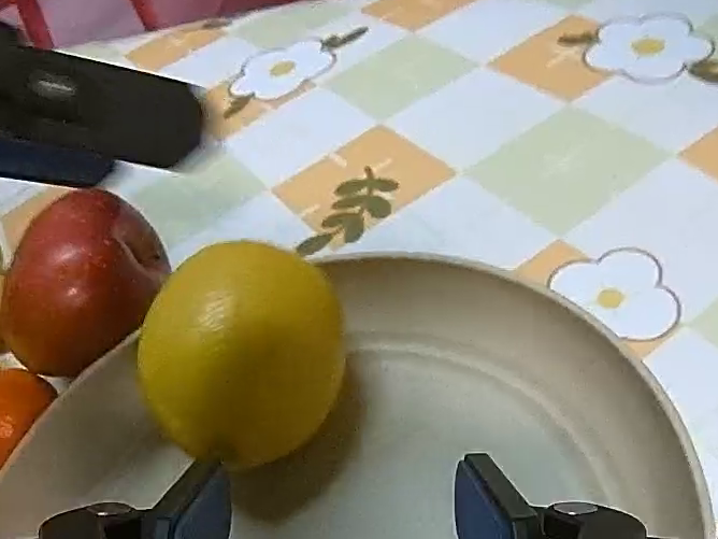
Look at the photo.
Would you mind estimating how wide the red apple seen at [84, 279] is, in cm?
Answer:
6.2 centimeters
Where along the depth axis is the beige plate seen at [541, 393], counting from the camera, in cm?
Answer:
20.1 centimeters
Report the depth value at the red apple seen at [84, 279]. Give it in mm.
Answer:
239 millimeters
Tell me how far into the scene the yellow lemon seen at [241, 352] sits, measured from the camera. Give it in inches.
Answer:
7.7 inches
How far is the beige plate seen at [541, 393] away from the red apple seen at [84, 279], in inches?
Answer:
5.5 inches
